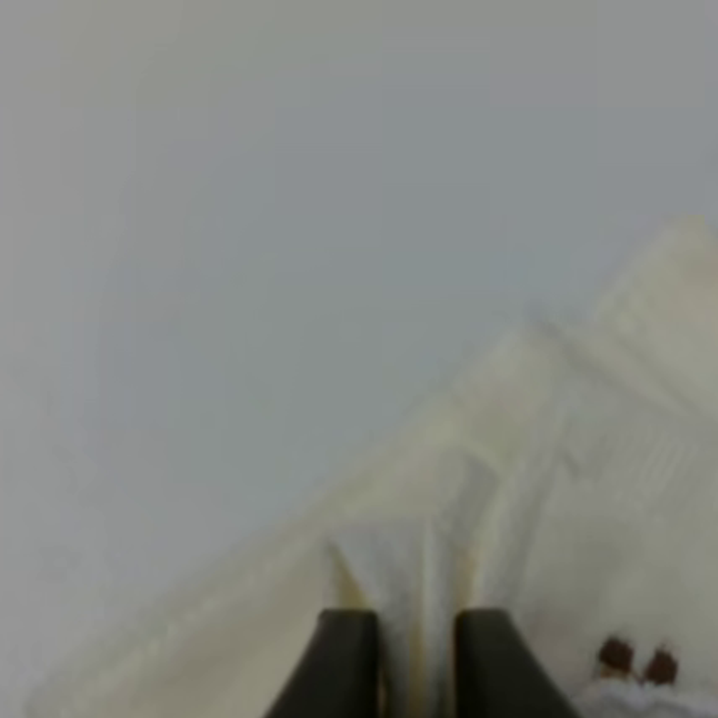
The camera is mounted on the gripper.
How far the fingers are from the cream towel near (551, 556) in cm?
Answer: 4.9 centimetres
